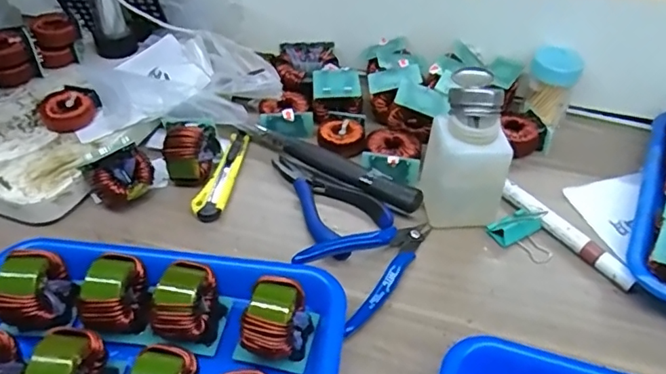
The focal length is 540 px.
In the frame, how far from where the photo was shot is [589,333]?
0.384 meters

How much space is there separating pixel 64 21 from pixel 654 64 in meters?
0.594

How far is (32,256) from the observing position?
354mm

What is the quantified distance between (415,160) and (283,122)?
0.135 meters

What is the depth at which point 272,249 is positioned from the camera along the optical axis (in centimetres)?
43.7

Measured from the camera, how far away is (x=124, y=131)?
0.495 meters

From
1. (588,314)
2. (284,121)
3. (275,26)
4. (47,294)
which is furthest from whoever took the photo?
(275,26)

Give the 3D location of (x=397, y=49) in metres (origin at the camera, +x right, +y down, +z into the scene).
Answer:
(0.066, -0.142, 0.557)

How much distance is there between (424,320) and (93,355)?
0.711ft

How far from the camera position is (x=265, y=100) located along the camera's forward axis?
534 mm

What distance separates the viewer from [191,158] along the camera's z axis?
18.09 inches

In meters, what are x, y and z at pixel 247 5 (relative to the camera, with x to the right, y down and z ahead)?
(-0.097, -0.208, 0.615)

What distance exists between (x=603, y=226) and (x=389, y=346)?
221 mm

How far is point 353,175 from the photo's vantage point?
470 millimetres

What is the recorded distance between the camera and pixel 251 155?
0.517 meters

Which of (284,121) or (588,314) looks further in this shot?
(284,121)

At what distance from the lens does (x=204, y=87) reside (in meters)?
0.522

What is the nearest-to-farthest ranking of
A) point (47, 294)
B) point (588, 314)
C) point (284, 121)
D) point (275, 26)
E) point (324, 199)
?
1. point (47, 294)
2. point (588, 314)
3. point (324, 199)
4. point (284, 121)
5. point (275, 26)

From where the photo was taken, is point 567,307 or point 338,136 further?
point 338,136

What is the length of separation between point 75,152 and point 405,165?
288 mm

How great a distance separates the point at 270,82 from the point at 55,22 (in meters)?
0.235

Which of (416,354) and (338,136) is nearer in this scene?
(416,354)

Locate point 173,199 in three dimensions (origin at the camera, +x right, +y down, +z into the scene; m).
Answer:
(-0.140, 0.011, 0.474)
